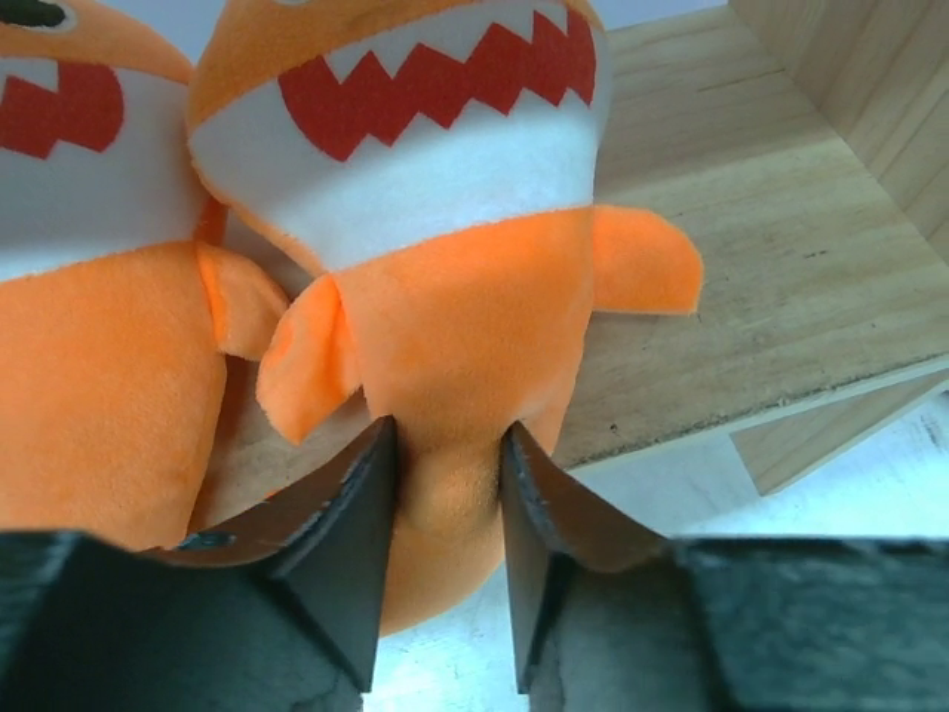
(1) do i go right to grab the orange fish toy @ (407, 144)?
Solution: no
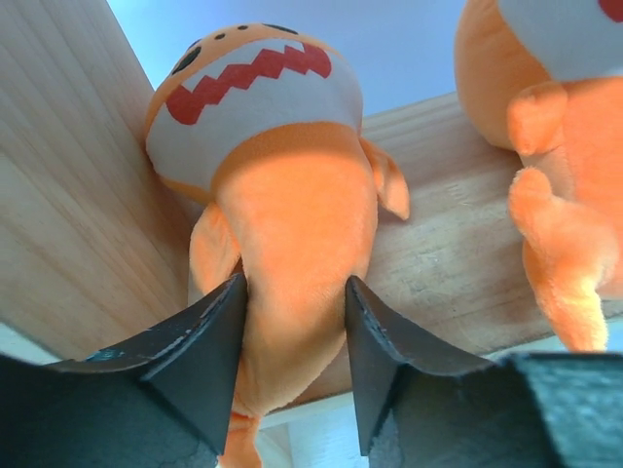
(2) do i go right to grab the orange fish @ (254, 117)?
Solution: no
